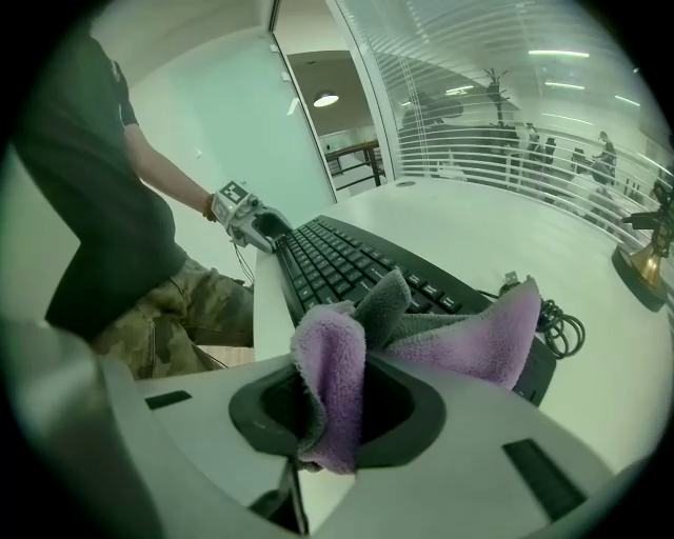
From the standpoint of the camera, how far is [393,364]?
0.252 feet

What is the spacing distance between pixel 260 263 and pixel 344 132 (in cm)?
411.7

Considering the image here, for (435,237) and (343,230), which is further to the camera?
(343,230)

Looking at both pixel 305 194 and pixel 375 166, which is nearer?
pixel 305 194

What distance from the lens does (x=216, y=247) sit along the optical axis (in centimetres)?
137.5

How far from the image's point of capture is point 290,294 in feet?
0.668

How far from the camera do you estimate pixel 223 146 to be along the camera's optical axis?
90.7cm

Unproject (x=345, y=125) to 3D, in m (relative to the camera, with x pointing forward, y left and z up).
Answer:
(2.790, -0.141, 3.229)

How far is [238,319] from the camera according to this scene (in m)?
0.348

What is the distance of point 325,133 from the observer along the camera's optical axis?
293.0 centimetres

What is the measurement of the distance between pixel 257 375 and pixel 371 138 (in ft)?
14.352

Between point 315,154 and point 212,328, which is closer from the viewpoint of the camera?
point 212,328

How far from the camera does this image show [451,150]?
1.149ft

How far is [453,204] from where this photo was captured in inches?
11.25

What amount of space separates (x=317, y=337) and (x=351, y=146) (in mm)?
1993

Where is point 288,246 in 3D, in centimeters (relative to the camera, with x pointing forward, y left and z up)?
(31.8, 10.7, 5.1)

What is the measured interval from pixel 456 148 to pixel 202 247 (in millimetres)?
1978

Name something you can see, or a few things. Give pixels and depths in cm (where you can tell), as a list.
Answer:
- cloth (463, 338)
- keyboard (348, 264): 20.3 cm
